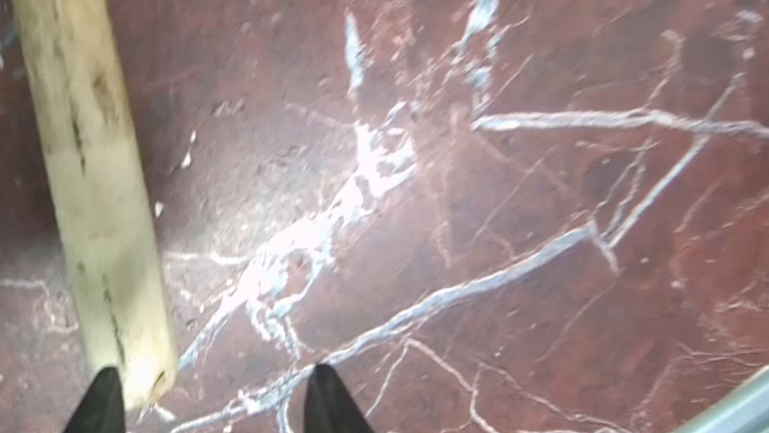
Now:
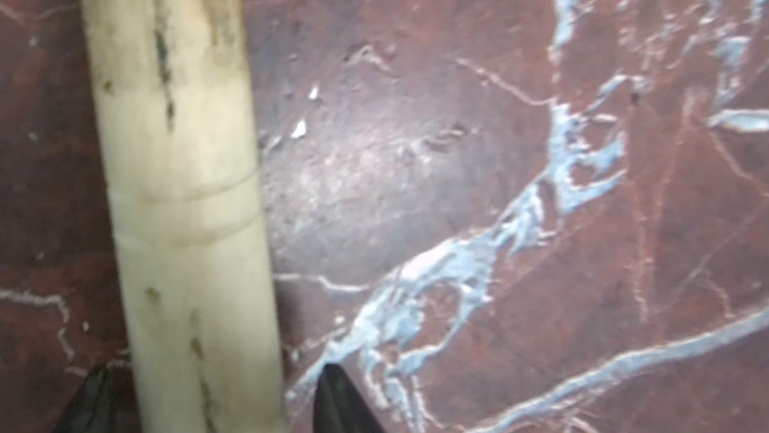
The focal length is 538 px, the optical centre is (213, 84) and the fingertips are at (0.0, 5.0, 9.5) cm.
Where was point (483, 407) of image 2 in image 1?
[340, 336]
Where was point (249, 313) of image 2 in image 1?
[139, 273]
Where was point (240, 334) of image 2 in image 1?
[134, 286]
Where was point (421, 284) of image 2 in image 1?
[282, 254]
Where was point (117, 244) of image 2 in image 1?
[62, 241]
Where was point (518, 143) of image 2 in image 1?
[336, 154]
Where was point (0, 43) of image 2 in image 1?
out of view
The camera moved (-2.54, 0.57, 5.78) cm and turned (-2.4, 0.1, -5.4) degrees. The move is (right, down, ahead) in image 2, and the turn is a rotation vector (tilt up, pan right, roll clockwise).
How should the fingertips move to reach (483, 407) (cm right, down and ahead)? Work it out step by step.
In image 1: (340, 336)
Lens distortion: small
Without the rotation = (340, 336) rotated by (2.4, -0.1, 5.4) degrees = (314, 319)
Shift in x = 314 - 483 = -169 px
Pixels from centre = 314 - 213 = 101 px
Depth = (focal length * move right - pixels from centre * move ahead) / shift = (538 * (-2.54) - 101 * 5.78) / (-169) = (-1366.52 - 583.78) / (-169) = -1950.3 / (-169) = 11.5 cm
Right of the camera: about 5.8 cm
Down from the camera: about 6.5 cm
Offset = (right, down, depth) - fingertips = (5.8, 6.5, 11.5) - (0.0, 5.0, 9.5) = (5.8, 1.5, 2.0) cm
If I closed now, would that point be between the fingertips? no
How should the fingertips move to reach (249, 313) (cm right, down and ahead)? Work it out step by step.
In image 1: (139, 273)
Lens distortion: small
Without the rotation = (139, 273) rotated by (2.4, -0.1, 5.4) degrees = (123, 240)
Shift in x = 123 - 249 = -126 px
Pixels from centre = 123 - 213 = -90 px
Depth = (focal length * move right - pixels from centre * move ahead) / shift = (538 * (-2.54) - (-90) * 5.78) / (-126) = (-1366.52 - (-520.2)) / (-126) = -846.32 / (-126) = 6.7 cm
Right of the camera: about 0.5 cm
Down from the camera: about 2.7 cm
Offset = (right, down, depth) - fingertips = (0.5, 2.7, 6.7) - (0.0, 5.0, 9.5) = (0.5, -2.3, -2.8) cm
If I closed now, would that point be between the fingertips? no
